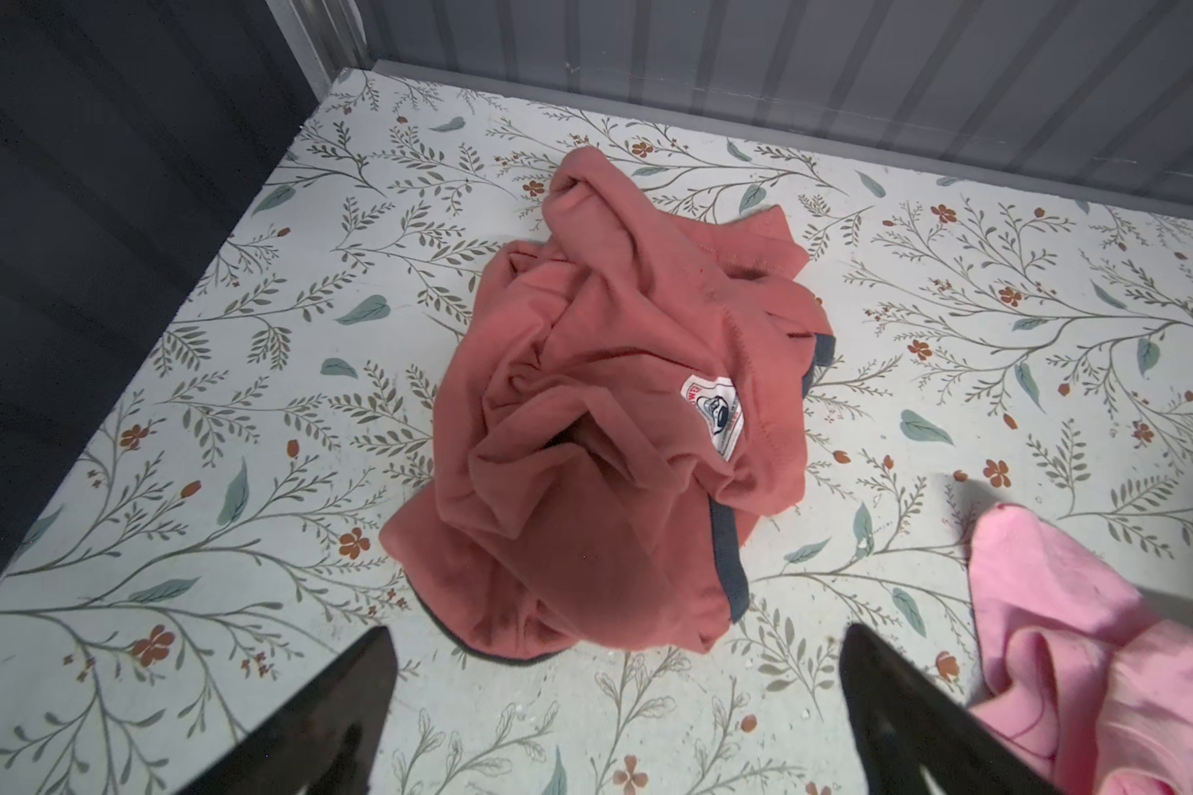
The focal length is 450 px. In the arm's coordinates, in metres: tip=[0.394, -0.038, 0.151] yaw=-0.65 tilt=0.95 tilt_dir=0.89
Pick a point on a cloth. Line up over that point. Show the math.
Cloth: pixel (618, 407)
Going straight down, the gripper lands at: (602, 651)
Error right in the picture ≈ 0.005 m
Error up in the picture ≈ 0.076 m
Picture right, in the arm's axes = (cos(yaw), sin(yaw)) = (cos(-0.65), sin(-0.65)) = (0.796, -0.605)
Picture up, in the arm's axes = (-sin(yaw), cos(yaw)) = (0.605, 0.796)
Move = error right × picture right + error up × picture up = 0.005 × (0.796, -0.605) + 0.076 × (0.605, 0.796) = (0.050, 0.057) m
Goal = tip + move = (0.394, -0.038) + (0.050, 0.057) = (0.444, 0.019) m
Length of the move = √(0.050² + 0.057²) = 0.076 m
Lined up already (within 0.02 m)? 0.076 ≥ 0.02, so no
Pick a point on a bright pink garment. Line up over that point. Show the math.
Bright pink garment: pixel (1119, 704)
Going straight down, the gripper lands at: (602, 651)
Error right in the picture ≈ 0.221 m
Error up in the picture ≈ -0.022 m
Picture right, in the arm's axes = (cos(yaw), sin(yaw)) = (cos(-0.65), sin(-0.65)) = (0.796, -0.605)
Picture up, in the arm's axes = (-sin(yaw), cos(yaw)) = (0.605, 0.796)
Move = error right × picture right + error up × picture up = 0.221 × (0.796, -0.605) + (-0.022) × (0.605, 0.796) = (0.163, -0.151) m
Goal = tip + move = (0.394, -0.038) + (0.163, -0.151) = (0.557, -0.189) m
Length of the move = √(0.163² + (-0.151)²) = 0.222 m
Lined up already (within 0.02 m)? 0.222 ≥ 0.02, so no
